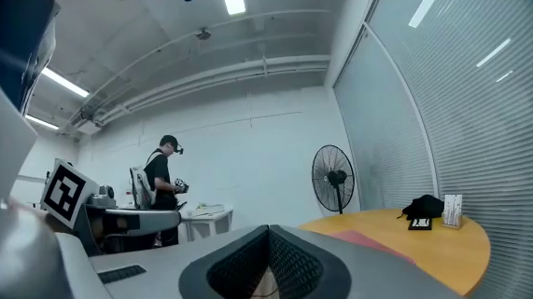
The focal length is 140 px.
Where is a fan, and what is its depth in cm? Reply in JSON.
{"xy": [331, 167], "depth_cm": 160.7}
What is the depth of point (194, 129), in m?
2.205
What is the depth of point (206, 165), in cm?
206.1
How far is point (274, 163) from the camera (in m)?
2.000
